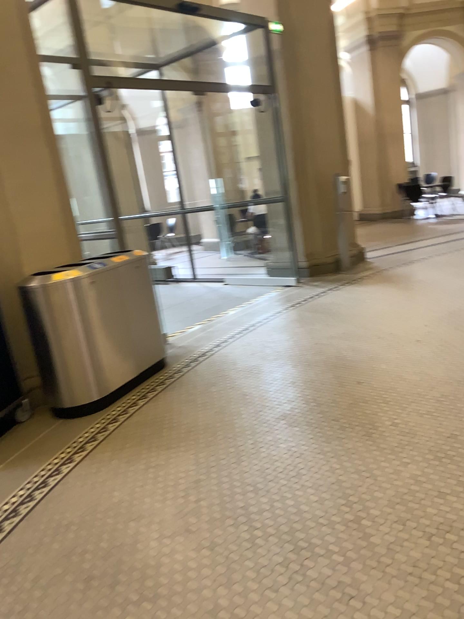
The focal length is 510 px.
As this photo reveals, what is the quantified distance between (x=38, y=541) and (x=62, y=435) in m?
1.11

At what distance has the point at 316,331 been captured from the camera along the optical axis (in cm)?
467

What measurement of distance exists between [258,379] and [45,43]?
325cm

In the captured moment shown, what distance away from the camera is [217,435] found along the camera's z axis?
3.04 meters

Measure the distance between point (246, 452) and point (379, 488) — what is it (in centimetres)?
76

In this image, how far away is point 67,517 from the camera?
2453mm

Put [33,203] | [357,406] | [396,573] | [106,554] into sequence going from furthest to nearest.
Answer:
[33,203]
[357,406]
[106,554]
[396,573]

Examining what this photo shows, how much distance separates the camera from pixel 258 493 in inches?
94.8

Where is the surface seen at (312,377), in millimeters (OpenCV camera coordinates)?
(565, 498, 3678)

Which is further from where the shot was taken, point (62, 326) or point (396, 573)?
point (62, 326)

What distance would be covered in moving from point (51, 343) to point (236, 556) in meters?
2.08

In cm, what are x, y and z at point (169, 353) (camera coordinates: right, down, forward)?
(-58, 42, 470)

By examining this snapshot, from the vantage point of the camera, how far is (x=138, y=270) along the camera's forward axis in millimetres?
4066

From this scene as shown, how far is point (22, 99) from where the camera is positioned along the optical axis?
152 inches

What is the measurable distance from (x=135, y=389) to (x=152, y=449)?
1019mm

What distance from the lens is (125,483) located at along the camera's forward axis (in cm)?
267

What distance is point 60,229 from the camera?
13.8ft

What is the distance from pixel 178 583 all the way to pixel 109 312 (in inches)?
89.3

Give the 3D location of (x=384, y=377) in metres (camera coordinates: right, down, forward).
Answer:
(1.02, 0.47, 3.47)

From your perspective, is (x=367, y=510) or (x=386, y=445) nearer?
(x=367, y=510)

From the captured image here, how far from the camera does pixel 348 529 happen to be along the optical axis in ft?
6.82

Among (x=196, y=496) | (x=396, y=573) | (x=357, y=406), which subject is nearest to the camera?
(x=396, y=573)

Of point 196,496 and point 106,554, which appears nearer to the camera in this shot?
point 106,554
